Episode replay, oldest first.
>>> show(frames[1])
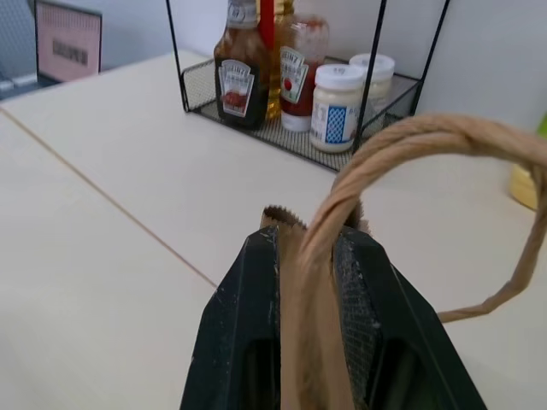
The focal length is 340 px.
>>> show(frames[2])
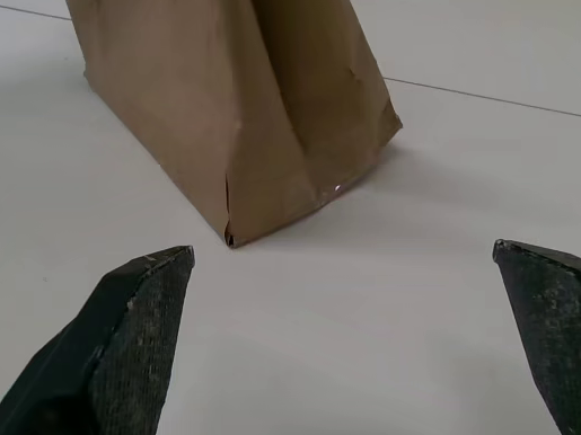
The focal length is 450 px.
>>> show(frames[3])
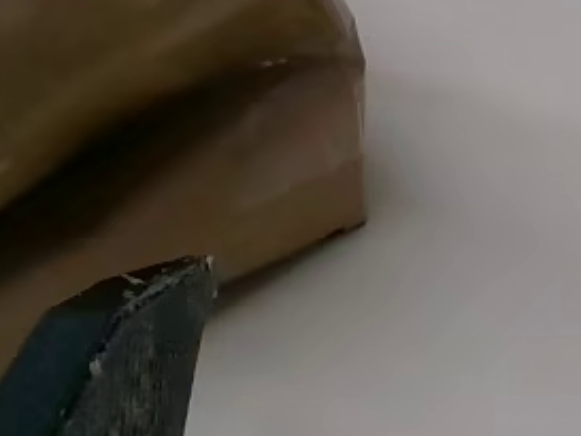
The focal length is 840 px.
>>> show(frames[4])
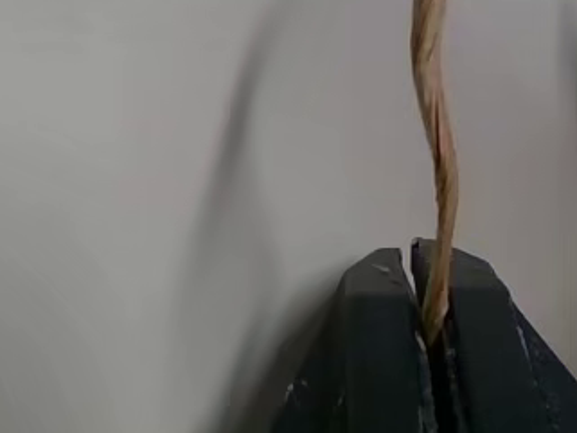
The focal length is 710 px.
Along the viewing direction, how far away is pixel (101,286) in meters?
0.077 m
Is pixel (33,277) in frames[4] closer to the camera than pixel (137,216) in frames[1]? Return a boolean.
True
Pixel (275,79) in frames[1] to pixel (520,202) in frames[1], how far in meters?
0.332 m
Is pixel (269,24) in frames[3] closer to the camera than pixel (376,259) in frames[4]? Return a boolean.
False
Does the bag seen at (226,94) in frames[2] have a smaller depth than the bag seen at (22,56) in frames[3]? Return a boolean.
False
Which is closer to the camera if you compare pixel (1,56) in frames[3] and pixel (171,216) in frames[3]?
Pixel (1,56) in frames[3]
